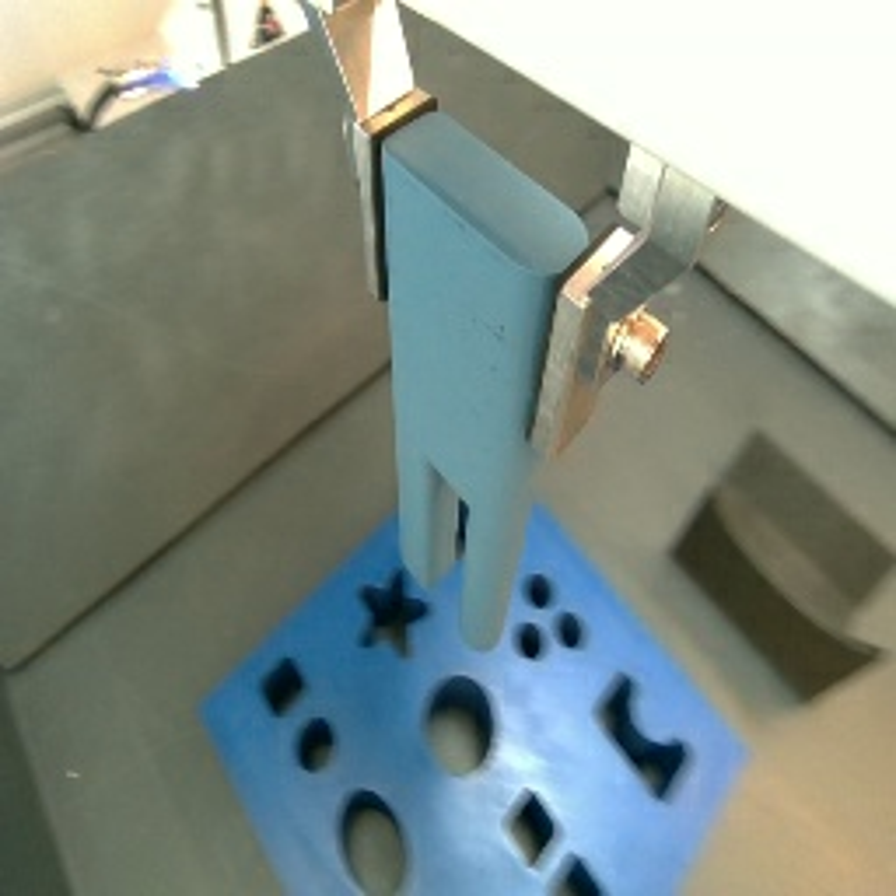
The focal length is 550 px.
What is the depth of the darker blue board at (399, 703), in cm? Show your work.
True span ≈ 29.3 cm
Edge pixels: (208, 703), (705, 703)
Apparent span = 705 - 208 = 497 px
Distance = focal length * true span / apparent span = 550 * 29.3 / 497 = 32.4 cm
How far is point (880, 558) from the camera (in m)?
0.406
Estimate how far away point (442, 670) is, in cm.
32.7
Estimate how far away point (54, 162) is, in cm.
32.6
